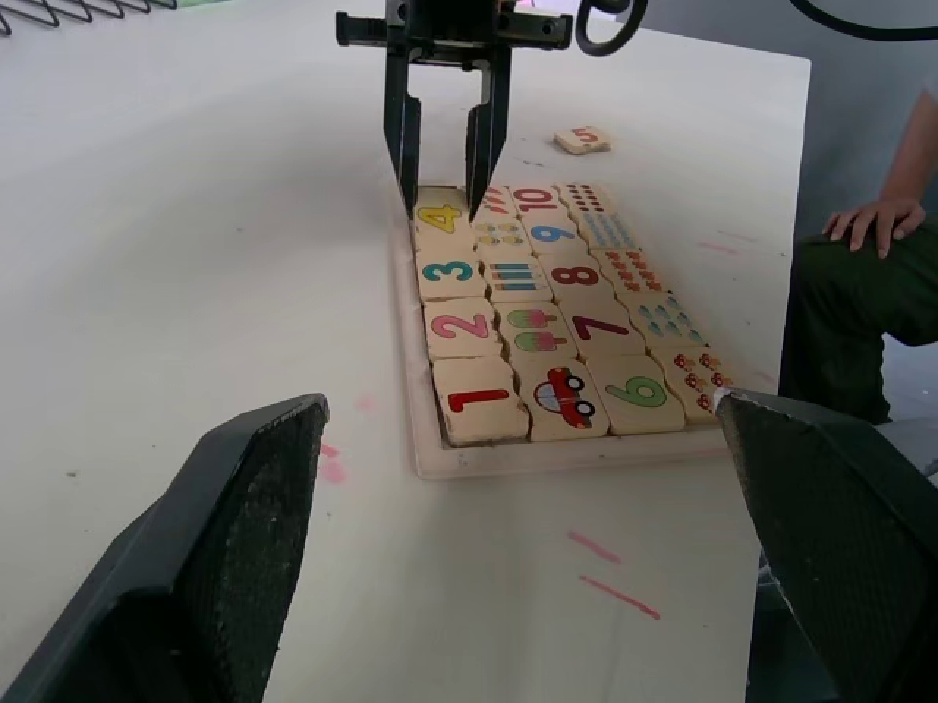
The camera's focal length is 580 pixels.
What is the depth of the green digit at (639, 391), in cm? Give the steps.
Physical size ≈ 2.1 cm
Edges: (607, 391), (664, 391)
Size in the image = 664 − 607 = 57 px
Distance = focal length × physical size / size in the image = 580 × 2.1 / 57 = 21.4 cm
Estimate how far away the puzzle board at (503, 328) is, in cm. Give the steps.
Physical size ≈ 12.2 cm
Edges: (402, 335), (691, 316)
Size in the image = √((691 − 402)² + (335 − 316)²) = 290 px
Distance = focal length × physical size / size in the image = 580 × 12.2 / 290 = 24.4 cm
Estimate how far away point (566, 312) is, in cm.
23.6
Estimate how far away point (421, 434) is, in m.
0.184
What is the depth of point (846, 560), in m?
0.069
